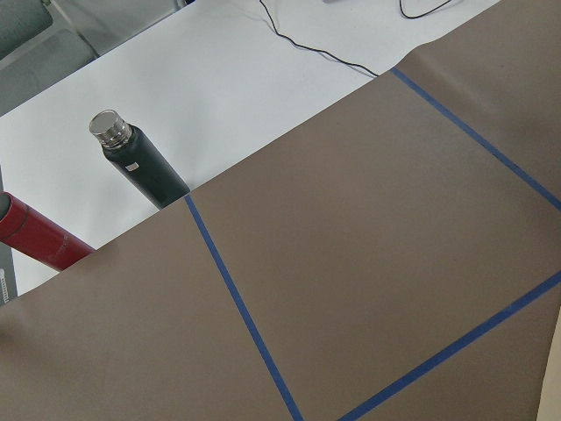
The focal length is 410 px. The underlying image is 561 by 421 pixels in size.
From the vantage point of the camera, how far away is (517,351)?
43.6 cm

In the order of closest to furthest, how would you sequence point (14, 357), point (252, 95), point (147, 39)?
point (14, 357) → point (252, 95) → point (147, 39)

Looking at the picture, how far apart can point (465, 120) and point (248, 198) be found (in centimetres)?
33.9

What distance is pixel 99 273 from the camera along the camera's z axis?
0.628 meters

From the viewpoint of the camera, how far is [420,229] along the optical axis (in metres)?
0.532

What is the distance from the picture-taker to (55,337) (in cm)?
59.2

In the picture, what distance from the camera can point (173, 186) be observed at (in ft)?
2.369

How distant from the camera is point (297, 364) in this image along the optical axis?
488 mm

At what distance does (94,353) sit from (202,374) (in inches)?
6.67

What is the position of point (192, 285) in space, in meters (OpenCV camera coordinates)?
(-0.125, 0.103, 0.577)

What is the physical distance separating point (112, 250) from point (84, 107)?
550 millimetres

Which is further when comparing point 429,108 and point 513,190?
point 429,108

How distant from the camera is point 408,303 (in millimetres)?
489

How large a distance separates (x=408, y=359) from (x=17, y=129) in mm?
1089

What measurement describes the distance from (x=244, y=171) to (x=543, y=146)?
1.399 ft

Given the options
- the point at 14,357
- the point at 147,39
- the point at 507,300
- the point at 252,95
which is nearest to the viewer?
the point at 507,300

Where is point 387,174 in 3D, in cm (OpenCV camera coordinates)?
(15.2, -5.6, 58.5)

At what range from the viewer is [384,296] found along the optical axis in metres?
0.501

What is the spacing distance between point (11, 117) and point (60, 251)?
0.651m

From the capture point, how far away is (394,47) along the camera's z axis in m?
0.852

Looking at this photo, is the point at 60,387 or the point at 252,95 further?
the point at 252,95

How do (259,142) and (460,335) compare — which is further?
(259,142)

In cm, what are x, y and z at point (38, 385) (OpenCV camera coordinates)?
(-33.5, 23.8, 56.0)
